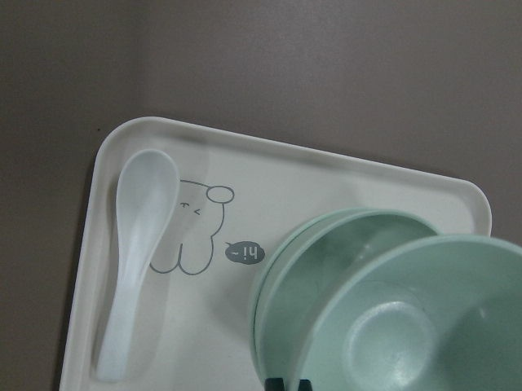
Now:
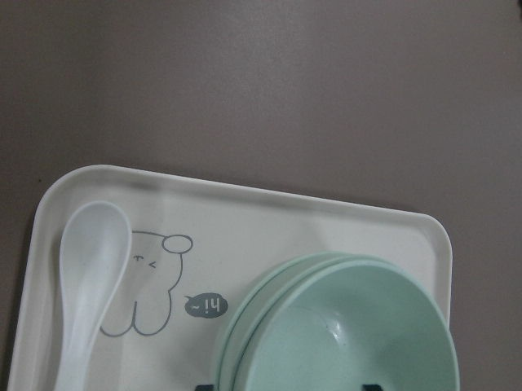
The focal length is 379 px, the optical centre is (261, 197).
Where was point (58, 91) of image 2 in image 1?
[116, 47]
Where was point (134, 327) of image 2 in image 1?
[180, 267]
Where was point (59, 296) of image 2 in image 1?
[115, 233]
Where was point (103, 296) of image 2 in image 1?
[153, 236]
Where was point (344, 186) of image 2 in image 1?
[383, 148]
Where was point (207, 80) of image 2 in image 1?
[253, 38]
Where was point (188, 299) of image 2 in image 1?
[229, 245]
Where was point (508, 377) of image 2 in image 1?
out of view
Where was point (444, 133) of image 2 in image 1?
[493, 99]
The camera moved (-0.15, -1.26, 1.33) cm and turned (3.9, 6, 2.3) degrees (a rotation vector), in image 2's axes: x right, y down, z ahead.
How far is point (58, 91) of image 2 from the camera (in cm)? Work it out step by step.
Same point in image 1: (116, 47)
Lens distortion: small
Corrected for the turn = (116, 47) rotated by (-3.9, -6, -2.3) degrees = (67, 77)
Parallax in y = 77 - 91 = -14 px
Pixels from centre = 77 - 197 = -120 px
Depth = (focal length · move down - pixels from centre · move ahead) / parallax = (379 · (-1.26) - (-120) · 1.33) / (-14) = (-477.54 - (-159.6)) / (-14) = -317.94 / (-14) = 22.7 cm
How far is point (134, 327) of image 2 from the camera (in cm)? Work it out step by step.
Same point in image 1: (180, 267)
Lens distortion: small
Corrected for the turn = (180, 267) rotated by (-3.9, -6, -2.3) degrees = (139, 301)
Parallax in y = 301 - 327 = -26 px
Pixels from centre = 301 - 197 = 104 px
Depth = (focal length · move down - pixels from centre · move ahead) / parallax = (379 · (-1.26) - 104 · 1.33) / (-26) = (-477.54 - 138.32) / (-26) = -615.86 / (-26) = 23.7 cm
